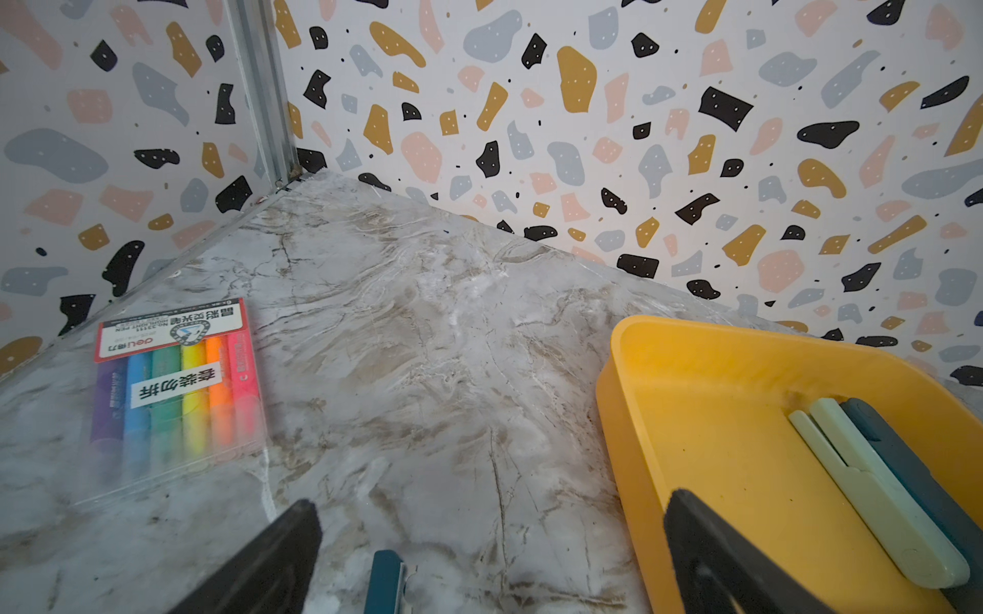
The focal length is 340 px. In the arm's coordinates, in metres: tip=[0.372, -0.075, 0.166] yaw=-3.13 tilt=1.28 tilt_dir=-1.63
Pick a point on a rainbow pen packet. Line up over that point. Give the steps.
Rainbow pen packet: pixel (174, 384)
Spot straight below the gripper: (428, 611)
Gap right in the picture ≈ -0.189 m
Gap up in the picture ≈ 0.109 m
Picture right, in the arm's axes = (cos(yaw), sin(yaw)) = (cos(-3.13), sin(-3.13)) = (-1.000, -0.012)
Picture up, in the arm's axes = (-sin(yaw), cos(yaw)) = (0.012, -1.000)
Move = gap right * picture right + gap up * picture up = -0.189 * (-1.000, -0.012) + 0.109 * (0.012, -1.000) = (0.190, -0.107) m
Goal = tip + move = (0.372, -0.075) + (0.190, -0.107) = (0.562, -0.182) m
Distance to move = sqrt(0.190^2 + (-0.107)^2) = 0.218 m
Lined up before moving (within 0.02 m)? 0.218 >= 0.02, so no
